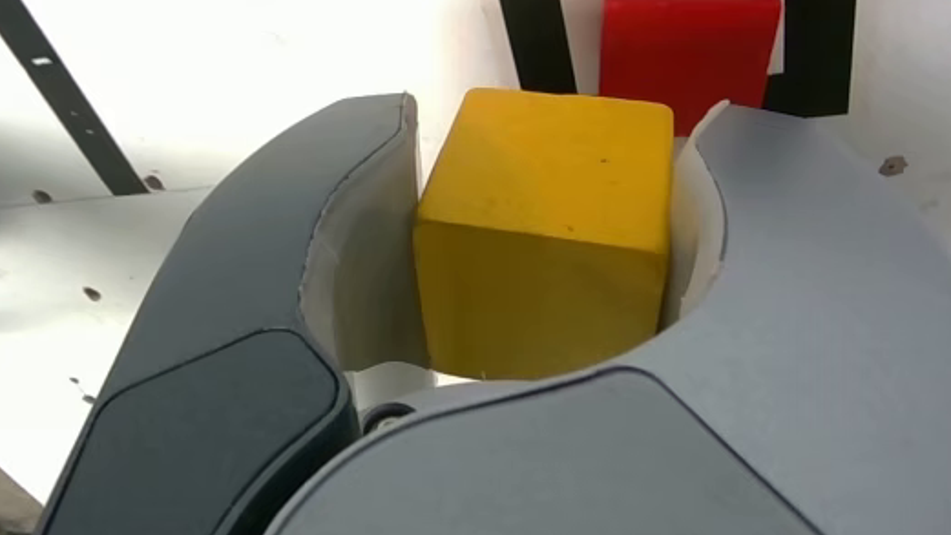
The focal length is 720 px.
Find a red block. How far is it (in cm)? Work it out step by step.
Position in the image: (690, 2)
Edge pixels: (603, 35), (774, 35)
Apparent span = 774 - 603 = 171 px
Actual span ~ 3.9 cm
Distance from the camera = focal length * actual span / apparent span = 720 * 3.9 / 171 = 16.4 cm
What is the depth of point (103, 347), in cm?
40.2
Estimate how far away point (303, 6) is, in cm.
23.4
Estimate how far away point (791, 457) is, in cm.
5.4
